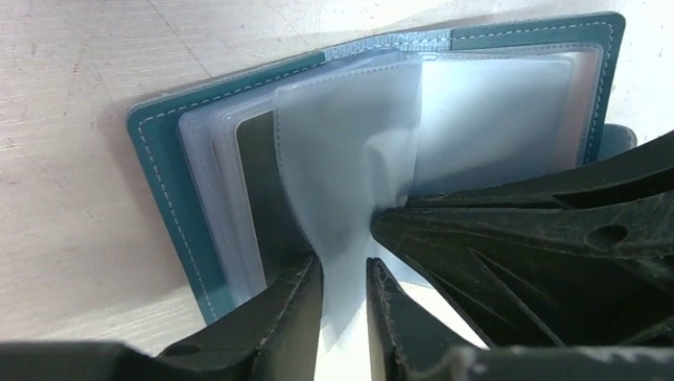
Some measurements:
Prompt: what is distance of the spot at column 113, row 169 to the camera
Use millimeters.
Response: 123 millimeters

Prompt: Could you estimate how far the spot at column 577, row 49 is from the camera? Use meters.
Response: 0.14 meters

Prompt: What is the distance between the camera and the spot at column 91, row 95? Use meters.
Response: 0.11 meters

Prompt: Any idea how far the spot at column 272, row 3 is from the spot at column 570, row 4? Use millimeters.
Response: 131 millimeters

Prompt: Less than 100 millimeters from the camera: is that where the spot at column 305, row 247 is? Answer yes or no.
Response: No

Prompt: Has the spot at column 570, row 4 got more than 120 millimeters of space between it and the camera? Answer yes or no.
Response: Yes

